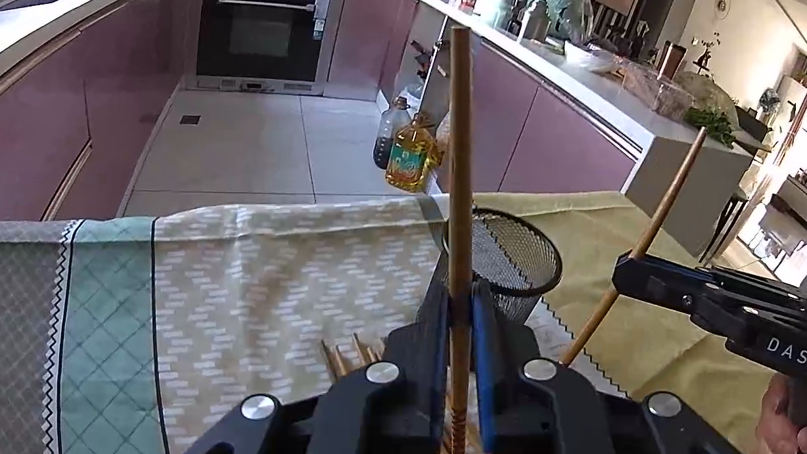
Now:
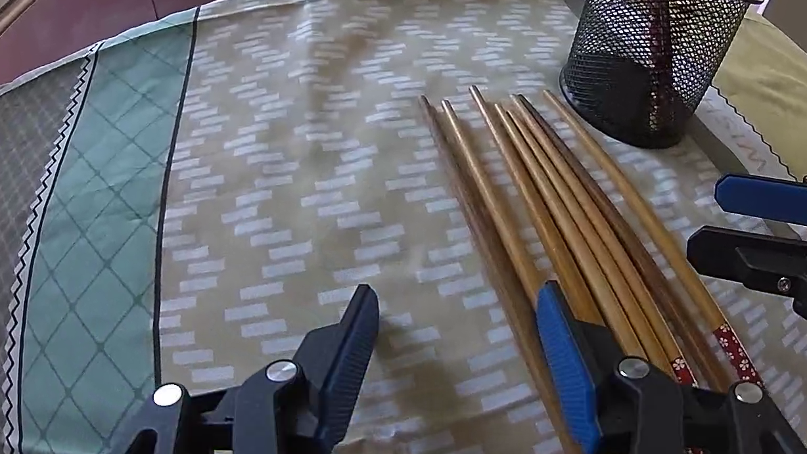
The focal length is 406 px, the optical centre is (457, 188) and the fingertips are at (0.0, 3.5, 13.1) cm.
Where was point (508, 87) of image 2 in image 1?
[378, 329]
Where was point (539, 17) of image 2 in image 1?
[408, 255]
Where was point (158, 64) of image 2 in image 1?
[127, 275]
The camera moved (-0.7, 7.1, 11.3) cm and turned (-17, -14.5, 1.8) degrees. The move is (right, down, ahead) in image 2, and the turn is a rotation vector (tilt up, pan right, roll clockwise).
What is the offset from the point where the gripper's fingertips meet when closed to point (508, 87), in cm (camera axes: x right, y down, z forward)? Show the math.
Same point in image 1: (378, 329)
Lens distortion: too large to triangulate
Depth: about 21.0 cm
Right of the camera: about 2.7 cm
Down from the camera: about -5.4 cm
Offset = (right, down, depth) - fingertips = (2.7, -5.4, 21.0) - (0.0, 3.5, 13.1) = (2.7, -8.9, 7.9) cm
Between the fingers? no
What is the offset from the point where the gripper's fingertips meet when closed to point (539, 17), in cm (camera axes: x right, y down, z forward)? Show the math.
Same point in image 1: (408, 255)
Lens distortion: too large to triangulate
Depth: about 26.6 cm
Right of the camera: about 5.8 cm
Down from the camera: about -12.2 cm
Offset = (right, down, depth) - fingertips = (5.8, -12.2, 26.6) - (0.0, 3.5, 13.1) = (5.8, -15.7, 13.5) cm
Between the fingers? no
